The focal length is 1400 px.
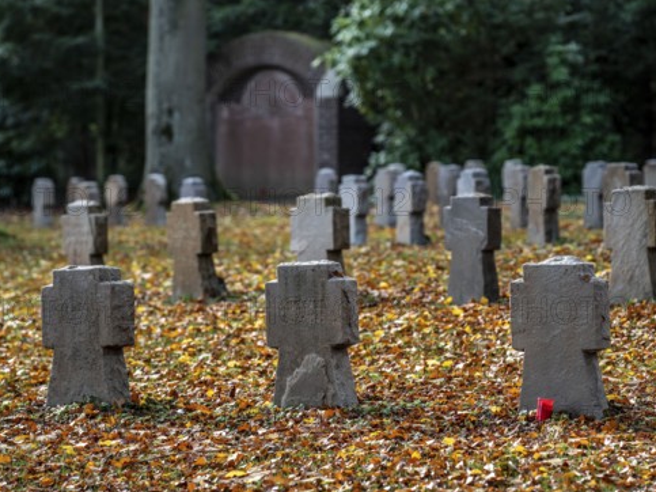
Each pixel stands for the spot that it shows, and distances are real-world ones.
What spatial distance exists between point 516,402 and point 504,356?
5.06ft

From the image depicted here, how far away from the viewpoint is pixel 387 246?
18.2m

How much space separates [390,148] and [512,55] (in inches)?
126

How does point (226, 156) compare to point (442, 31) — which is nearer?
point (442, 31)

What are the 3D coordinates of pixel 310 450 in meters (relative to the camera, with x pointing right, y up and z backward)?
(-0.10, -1.17, -8.02)

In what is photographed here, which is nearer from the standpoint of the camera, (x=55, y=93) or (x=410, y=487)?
(x=410, y=487)

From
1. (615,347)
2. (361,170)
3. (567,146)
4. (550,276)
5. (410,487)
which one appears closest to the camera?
(410,487)

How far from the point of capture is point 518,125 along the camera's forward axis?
27.5 meters

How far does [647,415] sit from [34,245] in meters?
14.2

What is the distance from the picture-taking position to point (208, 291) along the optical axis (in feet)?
47.3

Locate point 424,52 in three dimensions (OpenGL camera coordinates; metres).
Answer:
(1.94, 3.90, -28.10)

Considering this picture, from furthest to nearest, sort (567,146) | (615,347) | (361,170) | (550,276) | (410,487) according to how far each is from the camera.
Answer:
(361,170) → (567,146) → (615,347) → (550,276) → (410,487)

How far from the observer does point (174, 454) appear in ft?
26.6

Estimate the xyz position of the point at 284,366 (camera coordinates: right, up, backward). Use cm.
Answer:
(-28, -79, -918)

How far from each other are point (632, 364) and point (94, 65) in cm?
2661

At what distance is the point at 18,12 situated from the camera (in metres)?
33.3

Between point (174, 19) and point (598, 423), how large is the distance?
66.8 ft

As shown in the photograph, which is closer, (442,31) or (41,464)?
(41,464)

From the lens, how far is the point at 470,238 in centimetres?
1300

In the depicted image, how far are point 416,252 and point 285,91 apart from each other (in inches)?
677

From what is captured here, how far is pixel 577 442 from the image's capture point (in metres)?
7.79

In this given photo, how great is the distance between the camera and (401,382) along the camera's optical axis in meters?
9.96

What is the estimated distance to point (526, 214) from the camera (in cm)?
1976
